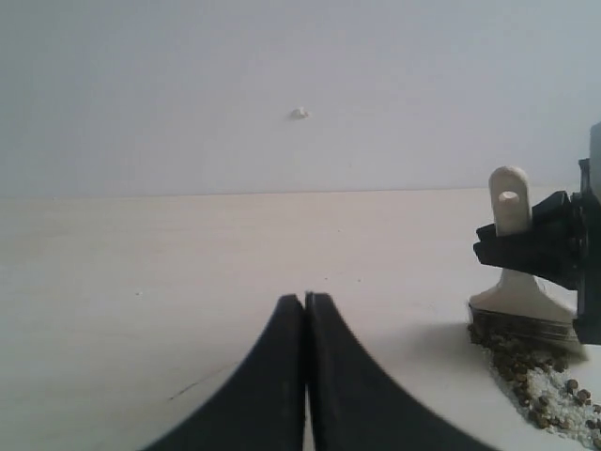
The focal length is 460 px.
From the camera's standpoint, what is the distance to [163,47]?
576 millimetres

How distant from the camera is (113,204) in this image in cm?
64.5

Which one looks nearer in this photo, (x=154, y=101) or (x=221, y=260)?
(x=221, y=260)

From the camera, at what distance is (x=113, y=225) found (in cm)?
59.3

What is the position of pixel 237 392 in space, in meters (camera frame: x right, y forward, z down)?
(-0.010, 0.074, 0.030)

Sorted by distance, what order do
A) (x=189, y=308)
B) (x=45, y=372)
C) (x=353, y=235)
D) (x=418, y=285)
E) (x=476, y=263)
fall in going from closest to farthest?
(x=45, y=372) → (x=189, y=308) → (x=418, y=285) → (x=476, y=263) → (x=353, y=235)

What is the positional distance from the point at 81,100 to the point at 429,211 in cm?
50.0

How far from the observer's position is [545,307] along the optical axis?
0.382 metres

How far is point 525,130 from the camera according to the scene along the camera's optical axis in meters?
0.735

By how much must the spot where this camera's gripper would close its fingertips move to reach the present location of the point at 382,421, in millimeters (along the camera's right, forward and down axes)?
(10, -55, -2)

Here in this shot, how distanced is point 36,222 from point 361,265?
0.410 m

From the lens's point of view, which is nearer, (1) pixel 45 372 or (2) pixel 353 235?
(1) pixel 45 372

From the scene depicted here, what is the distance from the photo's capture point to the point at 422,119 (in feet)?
2.275

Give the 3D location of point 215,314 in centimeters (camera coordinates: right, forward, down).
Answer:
(-8.2, 45.5, 10.8)

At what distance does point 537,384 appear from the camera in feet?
1.311

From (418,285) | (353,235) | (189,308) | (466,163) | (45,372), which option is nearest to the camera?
(45,372)

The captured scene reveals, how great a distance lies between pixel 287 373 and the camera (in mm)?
80

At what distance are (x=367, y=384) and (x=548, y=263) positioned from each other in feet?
0.994

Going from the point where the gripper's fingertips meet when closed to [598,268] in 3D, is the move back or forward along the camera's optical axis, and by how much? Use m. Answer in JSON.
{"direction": "forward", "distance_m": 0.179}

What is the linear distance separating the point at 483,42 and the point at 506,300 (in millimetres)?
405

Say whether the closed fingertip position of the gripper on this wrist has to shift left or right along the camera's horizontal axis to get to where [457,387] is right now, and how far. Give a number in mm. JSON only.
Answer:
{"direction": "right", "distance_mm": 133}

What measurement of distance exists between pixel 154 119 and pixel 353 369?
1.945 ft

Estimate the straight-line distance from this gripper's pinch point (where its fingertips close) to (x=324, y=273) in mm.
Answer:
411

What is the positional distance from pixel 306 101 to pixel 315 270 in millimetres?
247

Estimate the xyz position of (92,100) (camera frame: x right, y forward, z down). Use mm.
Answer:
(-262, 592, -133)

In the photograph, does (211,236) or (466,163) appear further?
(466,163)

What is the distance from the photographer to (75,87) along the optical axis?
0.581 m
